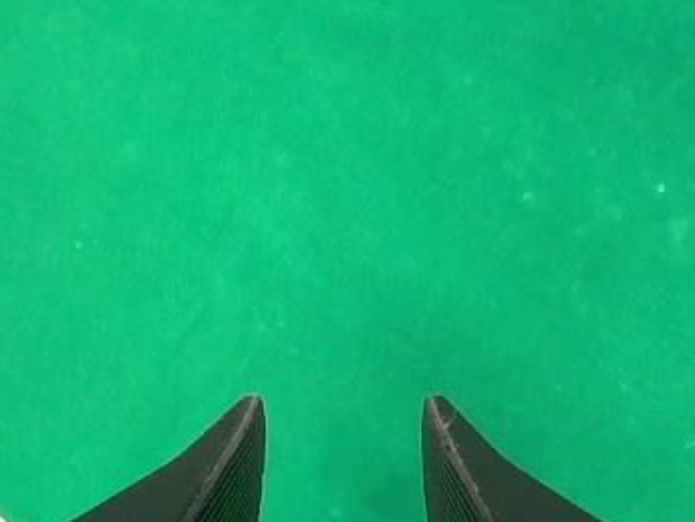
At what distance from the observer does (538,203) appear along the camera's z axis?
0.224 meters

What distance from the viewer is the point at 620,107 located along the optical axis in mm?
221

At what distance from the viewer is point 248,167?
0.251 meters

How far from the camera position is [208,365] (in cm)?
24.5

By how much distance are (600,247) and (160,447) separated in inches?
5.76

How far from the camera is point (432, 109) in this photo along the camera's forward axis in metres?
0.237

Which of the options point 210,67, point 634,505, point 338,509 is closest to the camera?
point 634,505

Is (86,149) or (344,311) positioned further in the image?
(86,149)

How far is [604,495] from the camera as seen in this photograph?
0.207 m

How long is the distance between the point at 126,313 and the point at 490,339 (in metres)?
0.118

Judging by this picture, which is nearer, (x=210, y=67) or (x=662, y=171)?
(x=662, y=171)

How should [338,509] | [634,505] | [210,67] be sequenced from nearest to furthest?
1. [634,505]
2. [338,509]
3. [210,67]

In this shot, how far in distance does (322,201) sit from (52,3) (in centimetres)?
12.6

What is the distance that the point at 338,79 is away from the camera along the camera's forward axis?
0.809 feet

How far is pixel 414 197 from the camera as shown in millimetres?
235

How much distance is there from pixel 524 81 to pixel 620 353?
82 mm

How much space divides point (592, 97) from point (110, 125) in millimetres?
155

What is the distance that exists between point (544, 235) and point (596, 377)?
42mm

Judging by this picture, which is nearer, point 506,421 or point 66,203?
point 506,421

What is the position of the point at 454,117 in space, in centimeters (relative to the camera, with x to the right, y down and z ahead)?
(3.1, -4.2, 23.5)

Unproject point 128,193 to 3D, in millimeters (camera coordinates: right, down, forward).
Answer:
(-73, -22, 262)

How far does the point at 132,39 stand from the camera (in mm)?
270

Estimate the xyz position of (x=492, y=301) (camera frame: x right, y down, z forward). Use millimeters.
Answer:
(41, 12, 224)
